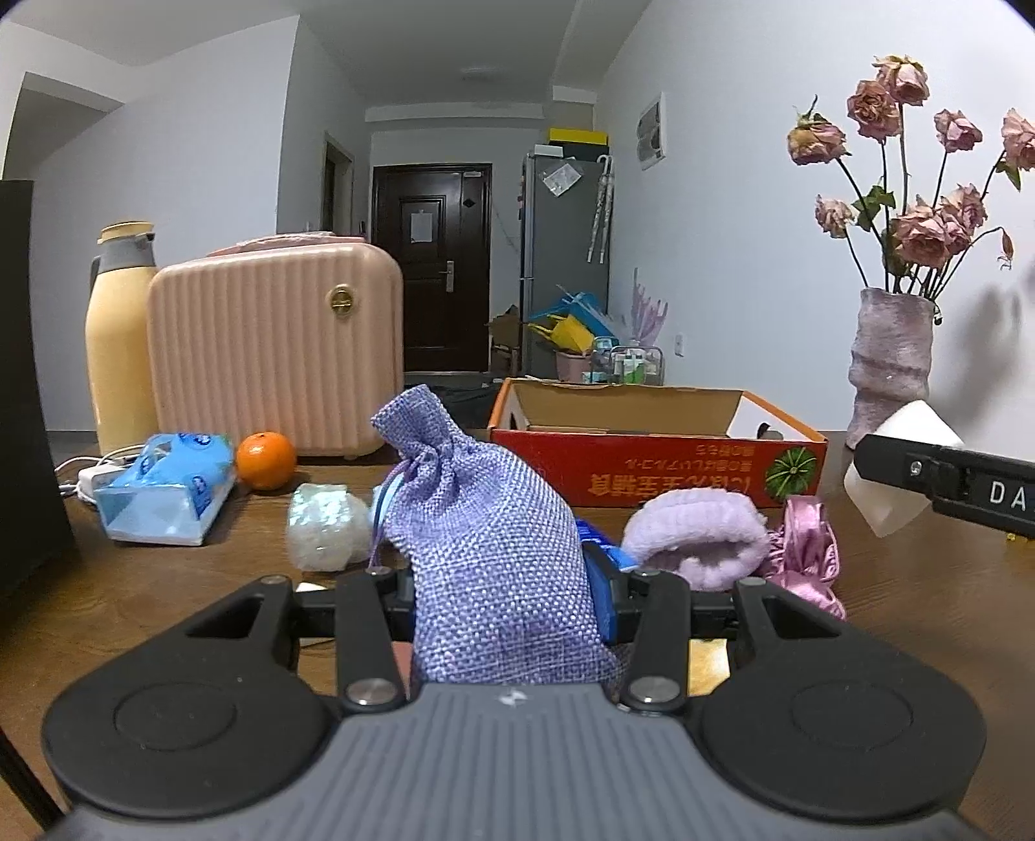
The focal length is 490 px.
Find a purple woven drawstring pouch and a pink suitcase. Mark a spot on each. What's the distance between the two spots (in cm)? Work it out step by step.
Purple woven drawstring pouch: pixel (492, 550), depth ≈ 11.4 cm
Pink suitcase: pixel (279, 356), depth ≈ 46.1 cm
Offset in the image plane ≈ 26.5 cm
Depth offset = 46.1 − 11.4 = 34.7 cm
Straight-line distance = √(offset in the image plane² + depth offset²) = √(26.5² + 34.7²) = 43.7 cm
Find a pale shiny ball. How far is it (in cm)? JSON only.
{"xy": [326, 523], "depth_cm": 29.4}
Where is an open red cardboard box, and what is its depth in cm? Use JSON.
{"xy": [653, 458], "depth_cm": 40.9}
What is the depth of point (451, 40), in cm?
252.6
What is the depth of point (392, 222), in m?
4.386
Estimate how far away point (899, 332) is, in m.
0.492
